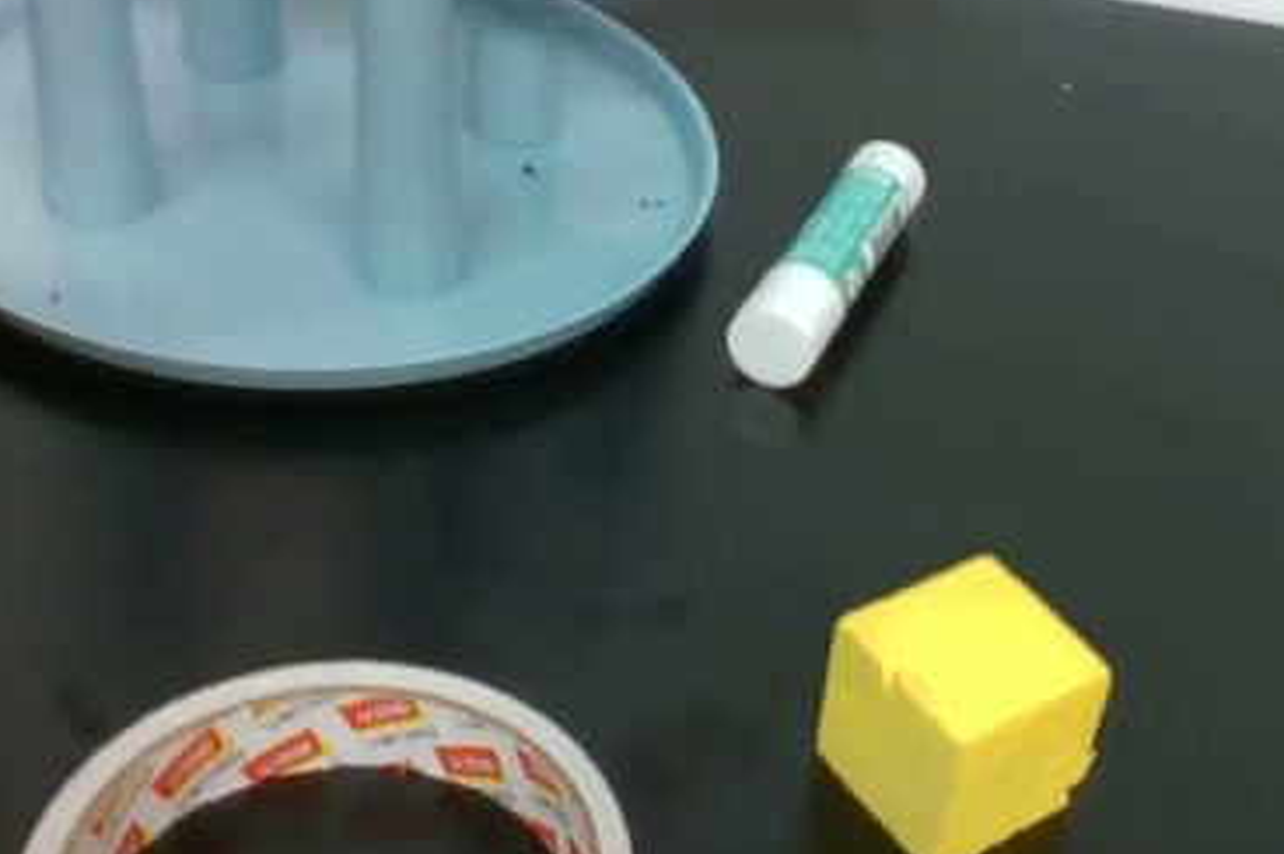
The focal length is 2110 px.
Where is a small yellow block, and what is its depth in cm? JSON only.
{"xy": [963, 701], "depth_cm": 34.6}
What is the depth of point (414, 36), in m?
0.418
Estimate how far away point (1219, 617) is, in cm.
42.0
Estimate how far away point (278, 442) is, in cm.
41.5
